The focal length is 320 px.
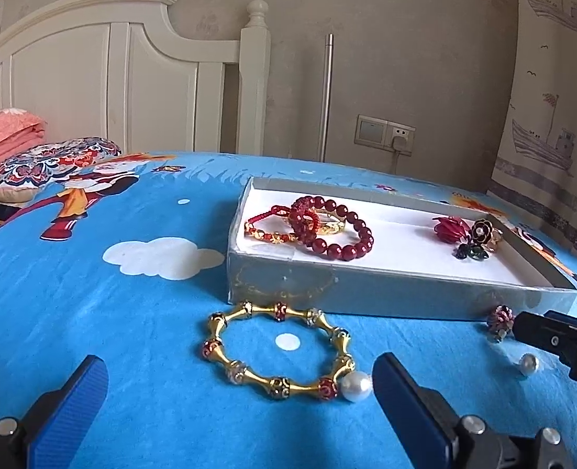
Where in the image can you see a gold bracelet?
(337, 341)

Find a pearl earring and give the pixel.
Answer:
[526, 364]

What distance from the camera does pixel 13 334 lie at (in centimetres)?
11.9

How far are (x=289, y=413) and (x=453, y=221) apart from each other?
0.27 m

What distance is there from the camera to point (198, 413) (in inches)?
4.25

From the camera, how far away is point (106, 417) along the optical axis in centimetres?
9.5

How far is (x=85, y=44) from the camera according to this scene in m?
0.78

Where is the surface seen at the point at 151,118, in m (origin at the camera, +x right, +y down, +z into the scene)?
(-0.402, -0.365, 0.875)

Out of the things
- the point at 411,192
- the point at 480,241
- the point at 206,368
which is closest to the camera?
the point at 206,368

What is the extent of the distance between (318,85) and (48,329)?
87.9cm

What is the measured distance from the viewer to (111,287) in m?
0.17

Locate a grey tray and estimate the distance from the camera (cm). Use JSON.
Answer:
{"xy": [399, 292], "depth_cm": 17.4}

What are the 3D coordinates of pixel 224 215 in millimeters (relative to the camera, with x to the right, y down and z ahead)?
(-59, -18, 296)

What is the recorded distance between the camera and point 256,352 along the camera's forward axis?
145 millimetres

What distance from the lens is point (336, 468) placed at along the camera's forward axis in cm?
9.3

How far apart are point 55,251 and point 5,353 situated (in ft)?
0.37

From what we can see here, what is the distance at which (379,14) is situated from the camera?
0.74 metres

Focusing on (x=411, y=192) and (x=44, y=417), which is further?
(x=411, y=192)

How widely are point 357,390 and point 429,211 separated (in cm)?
26.5

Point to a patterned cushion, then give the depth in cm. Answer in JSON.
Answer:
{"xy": [52, 164], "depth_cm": 53.8}

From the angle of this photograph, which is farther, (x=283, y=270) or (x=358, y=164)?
(x=358, y=164)
